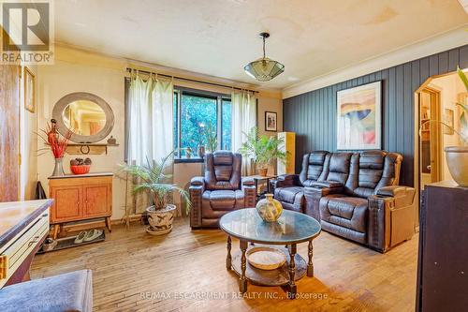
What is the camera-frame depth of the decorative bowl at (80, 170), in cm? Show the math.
Edges: (70, 170), (90, 169)
Physical span across the line of sight ≈ 27.1 cm
Span in pixels = √((90 − 70)² + (170 − 169)²) = 20 px
Focal length ≈ 210 px
Distance = focal length × physical span ÷ span in pixels = 210 × 27.1 ÷ 20 = 284.6 cm
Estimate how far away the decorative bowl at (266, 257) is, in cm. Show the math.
Edges: (246, 258), (286, 258)
Physical span across the line of sight ≈ 37.3 cm
Span in pixels = 286 − 246 = 40 px
Distance = focal length × physical span ÷ span in pixels = 210 × 37.3 ÷ 40 = 195.8 cm
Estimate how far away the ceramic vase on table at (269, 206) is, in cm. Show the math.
Edges: (259, 199), (278, 219)
Physical span across the line of sight ≈ 25.9 cm
Span in pixels = √((278 − 259)² + (219 − 199)²) = 28 px
Distance = focal length × physical span ÷ span in pixels = 210 × 25.9 ÷ 28 = 194.2 cm
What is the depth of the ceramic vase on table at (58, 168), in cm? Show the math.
Edges: (58, 157), (58, 176)
Physical span across the line of sight ≈ 24.6 cm
Span in pixels = 176 − 157 = 19 px
Distance = focal length × physical span ÷ span in pixels = 210 × 24.6 ÷ 19 = 271.9 cm
